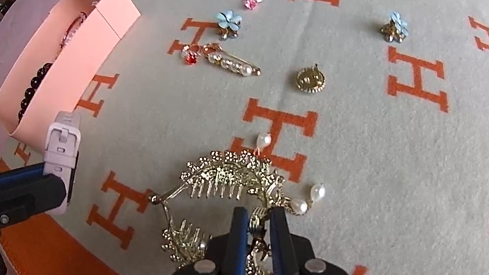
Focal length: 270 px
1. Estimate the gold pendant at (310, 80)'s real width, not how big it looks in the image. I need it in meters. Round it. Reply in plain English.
The span of the gold pendant at (310, 80) from edge to edge is 0.02 meters.
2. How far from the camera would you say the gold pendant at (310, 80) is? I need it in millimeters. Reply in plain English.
From the viewpoint of this photo, the gold pendant at (310, 80) is 163 millimeters away.
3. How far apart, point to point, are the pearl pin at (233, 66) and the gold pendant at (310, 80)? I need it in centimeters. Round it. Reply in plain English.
Between the pearl pin at (233, 66) and the gold pendant at (310, 80), the distance is 5 centimeters.
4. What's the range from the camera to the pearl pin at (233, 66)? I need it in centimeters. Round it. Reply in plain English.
Along the camera's viewing axis, the pearl pin at (233, 66) is 18 centimeters out.
